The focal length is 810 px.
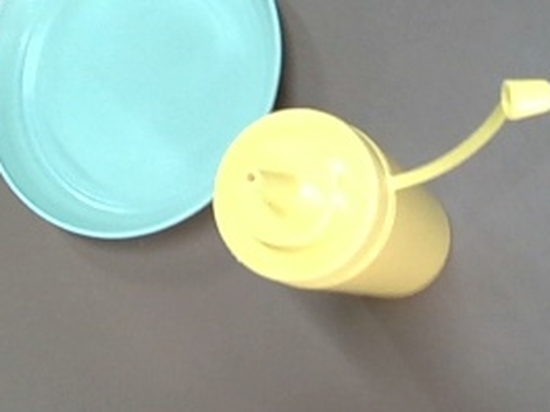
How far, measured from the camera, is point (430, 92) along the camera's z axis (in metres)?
0.438

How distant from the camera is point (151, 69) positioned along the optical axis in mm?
494

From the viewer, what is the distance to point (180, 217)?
1.487 feet

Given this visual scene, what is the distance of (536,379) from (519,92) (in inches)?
9.08

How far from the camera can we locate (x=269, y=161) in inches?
11.05

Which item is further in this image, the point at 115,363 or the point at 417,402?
the point at 115,363

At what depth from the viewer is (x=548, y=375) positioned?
1.301ft

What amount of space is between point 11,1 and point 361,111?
231 millimetres

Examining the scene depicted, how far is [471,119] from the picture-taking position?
1.404 ft

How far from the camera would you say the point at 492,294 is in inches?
16.21

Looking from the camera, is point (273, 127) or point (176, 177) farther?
point (176, 177)

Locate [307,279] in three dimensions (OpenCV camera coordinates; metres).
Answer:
(0.012, 0.026, 0.282)

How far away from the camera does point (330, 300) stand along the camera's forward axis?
1.450ft

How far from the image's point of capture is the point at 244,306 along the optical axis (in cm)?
46.0

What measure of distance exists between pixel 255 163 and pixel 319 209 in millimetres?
29

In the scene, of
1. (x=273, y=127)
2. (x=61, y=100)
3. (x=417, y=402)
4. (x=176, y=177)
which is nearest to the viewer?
(x=273, y=127)

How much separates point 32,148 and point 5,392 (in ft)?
0.506

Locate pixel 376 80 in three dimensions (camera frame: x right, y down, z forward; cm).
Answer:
(5.6, -6.9, 45.0)

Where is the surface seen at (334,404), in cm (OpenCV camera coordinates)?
(3.3, 10.9, 43.4)

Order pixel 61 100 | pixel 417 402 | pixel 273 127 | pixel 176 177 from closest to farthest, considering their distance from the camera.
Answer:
pixel 273 127, pixel 417 402, pixel 176 177, pixel 61 100

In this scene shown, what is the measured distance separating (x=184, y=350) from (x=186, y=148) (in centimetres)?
11.8

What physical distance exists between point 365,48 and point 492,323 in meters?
0.167
